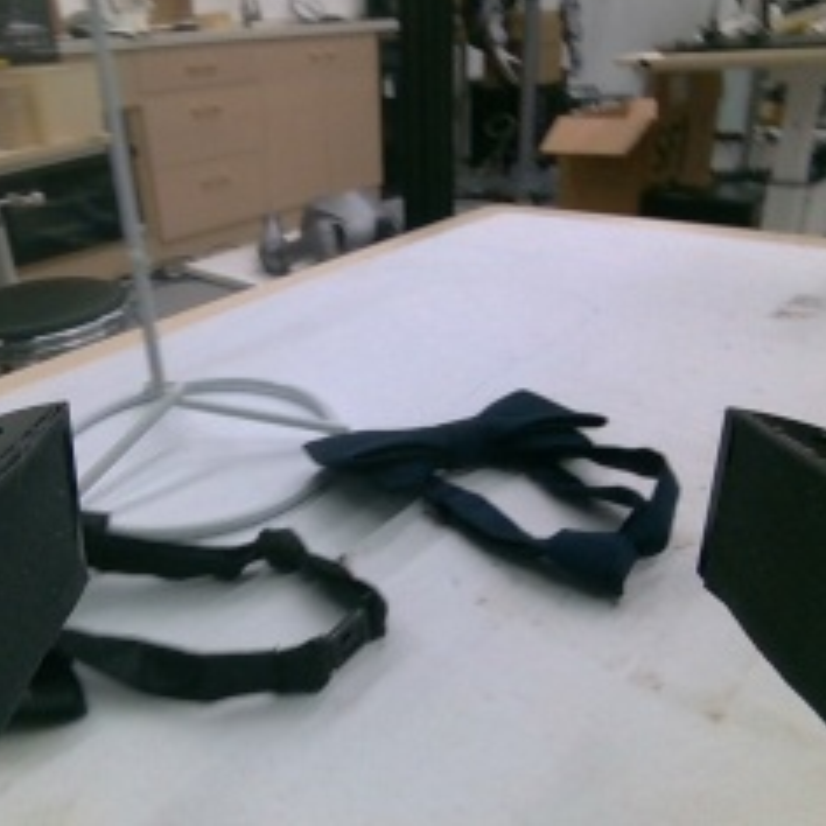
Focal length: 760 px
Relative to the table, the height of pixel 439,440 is 2 cm.
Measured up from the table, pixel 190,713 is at 0 cm.
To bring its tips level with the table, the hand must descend 11 cm.
